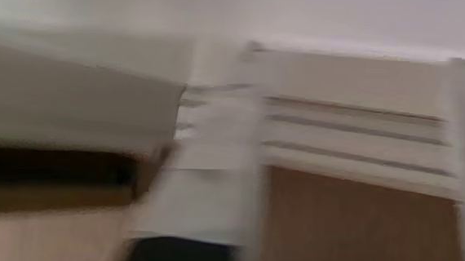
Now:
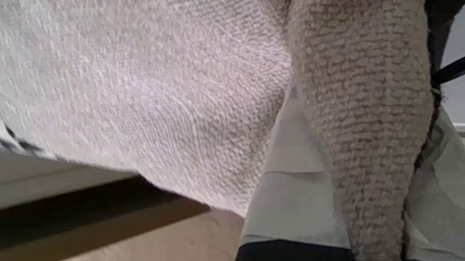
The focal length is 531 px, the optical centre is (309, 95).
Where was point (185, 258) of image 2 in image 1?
[85, 255]
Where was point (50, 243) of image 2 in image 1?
out of view
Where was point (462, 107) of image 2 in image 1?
hidden
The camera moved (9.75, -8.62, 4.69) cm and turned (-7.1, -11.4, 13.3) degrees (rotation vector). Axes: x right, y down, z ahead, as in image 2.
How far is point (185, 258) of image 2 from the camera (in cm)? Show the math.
In image 1: (85, 255)
Lens distortion: small
Without the rotation = (85, 255) rotated by (7.1, 11.4, -13.3) degrees = (237, 211)
Parallax in x = 237 − 185 = 52 px
Pixels from centre = 237 − 309 = -72 px
Depth = (focal length × move right − pixels from centre × move ahead) / parallax = (531 × 9.75 − (-72) × 4.69) / 52 = (5177.25 − (-337.68)) / 52 = 5514.93 / 52 = 106.1 cm
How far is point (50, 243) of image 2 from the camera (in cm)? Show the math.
In image 1: out of view, so can't triangulate
Depth ≈ 76.4 cm
